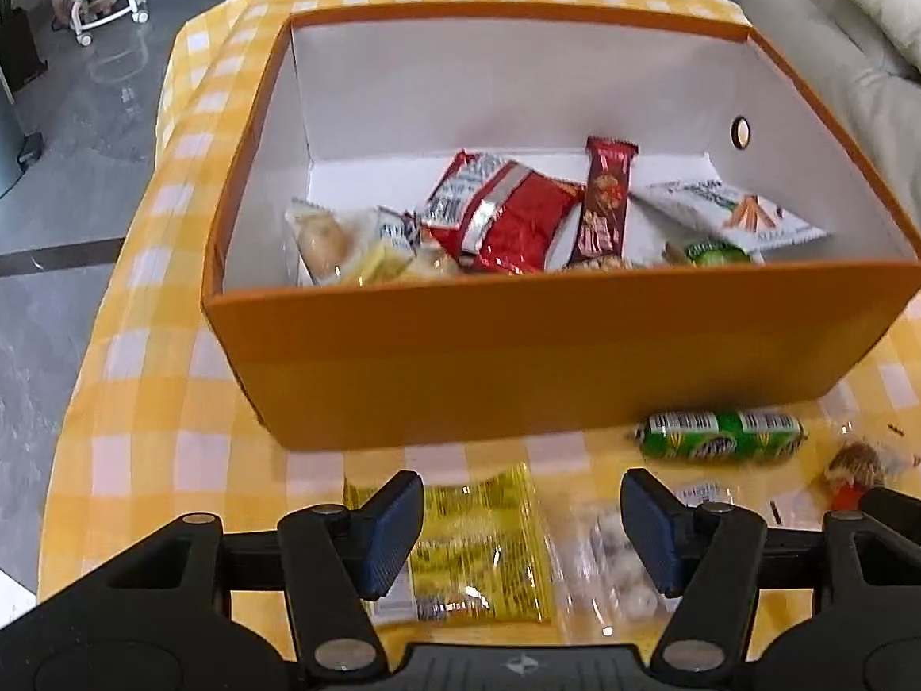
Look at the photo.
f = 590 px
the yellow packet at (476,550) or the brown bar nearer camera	the yellow packet
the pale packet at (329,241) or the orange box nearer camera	the orange box
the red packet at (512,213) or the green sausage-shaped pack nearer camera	the green sausage-shaped pack
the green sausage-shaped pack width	2cm
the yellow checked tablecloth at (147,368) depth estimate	27cm
